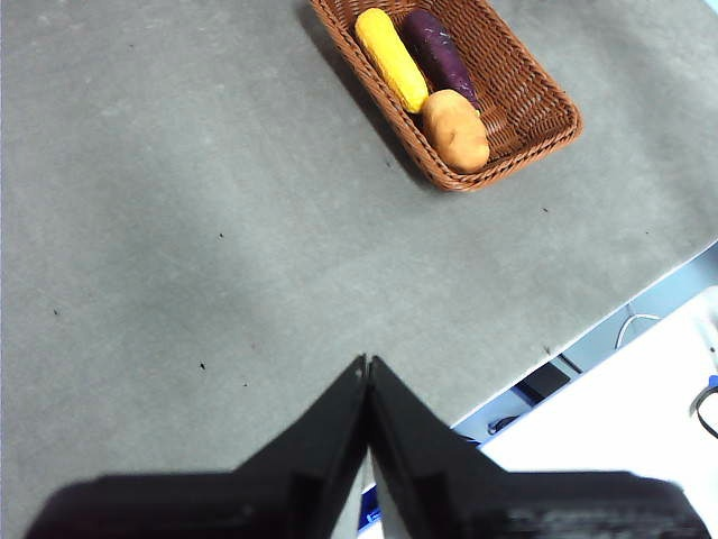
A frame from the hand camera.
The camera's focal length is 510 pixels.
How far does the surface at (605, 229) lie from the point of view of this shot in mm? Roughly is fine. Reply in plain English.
Approximately 566 mm.

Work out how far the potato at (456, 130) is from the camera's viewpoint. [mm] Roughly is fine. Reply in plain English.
Close to 511 mm.

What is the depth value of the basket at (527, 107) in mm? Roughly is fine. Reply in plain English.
That's 577 mm.

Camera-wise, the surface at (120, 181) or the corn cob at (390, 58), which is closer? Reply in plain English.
I'd say the surface at (120, 181).

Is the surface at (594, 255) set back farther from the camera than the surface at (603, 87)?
No

